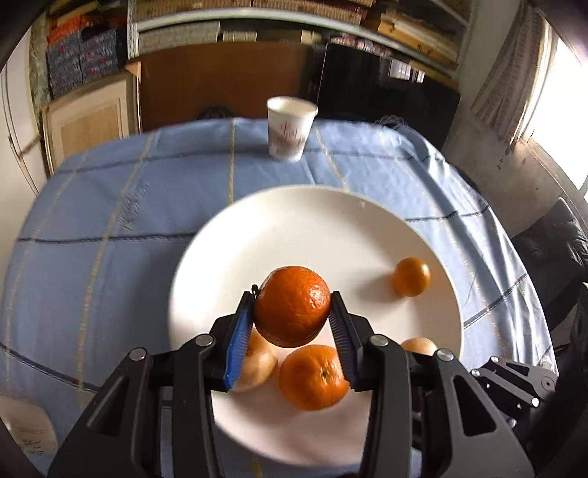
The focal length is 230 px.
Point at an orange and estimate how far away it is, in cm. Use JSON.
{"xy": [293, 302], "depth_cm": 10.2}
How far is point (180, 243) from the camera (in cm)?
21.5
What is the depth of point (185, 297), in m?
0.150
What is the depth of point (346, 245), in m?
0.236
